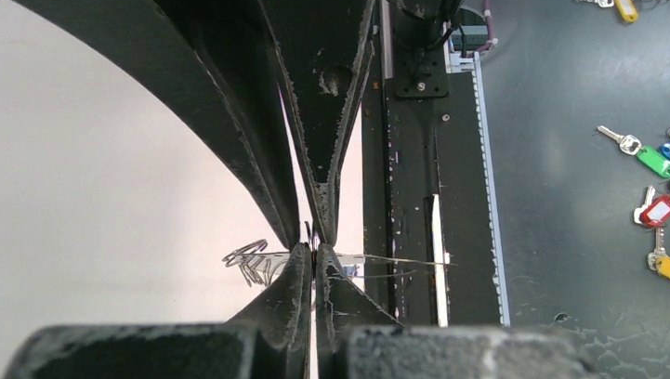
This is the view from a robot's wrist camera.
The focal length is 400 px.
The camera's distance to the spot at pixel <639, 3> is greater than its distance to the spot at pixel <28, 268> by 84 mm.
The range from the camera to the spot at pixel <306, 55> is 83 mm.
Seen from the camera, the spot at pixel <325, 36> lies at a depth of 79 mm.
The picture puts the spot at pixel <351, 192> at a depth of 514 mm.
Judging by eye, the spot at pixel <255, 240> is 497 mm from the camera.
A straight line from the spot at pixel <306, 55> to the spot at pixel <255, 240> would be 435 mm long.
